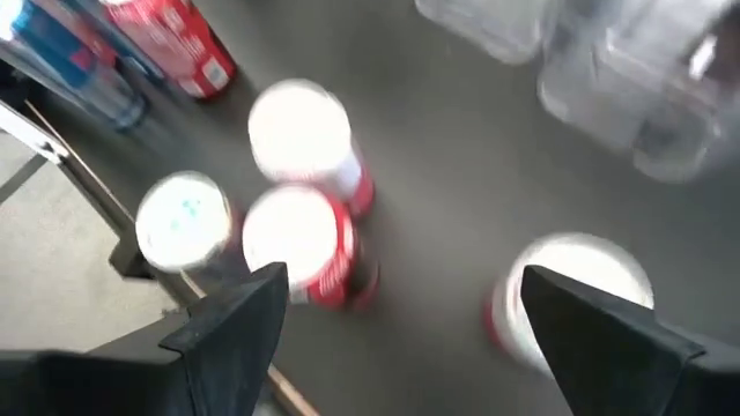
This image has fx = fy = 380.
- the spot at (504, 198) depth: 13 in
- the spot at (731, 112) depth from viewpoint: 13 in
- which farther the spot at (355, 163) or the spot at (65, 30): the spot at (65, 30)
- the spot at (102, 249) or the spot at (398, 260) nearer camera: the spot at (398, 260)
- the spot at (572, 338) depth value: 3 in
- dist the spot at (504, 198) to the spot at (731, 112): 8 in
